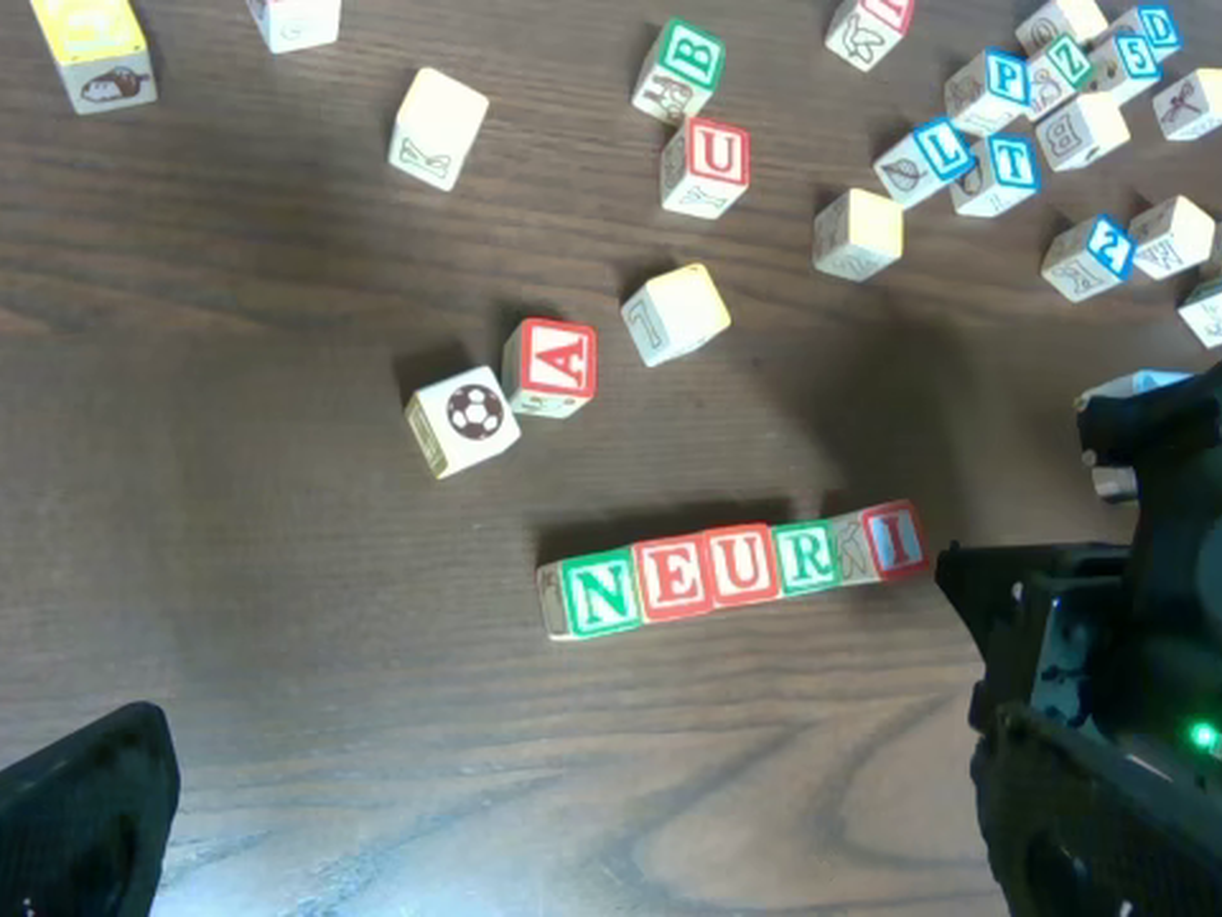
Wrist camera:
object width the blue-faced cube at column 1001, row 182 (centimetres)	3.7
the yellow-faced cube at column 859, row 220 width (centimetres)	4.0
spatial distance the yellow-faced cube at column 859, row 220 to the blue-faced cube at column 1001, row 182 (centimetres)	10.2
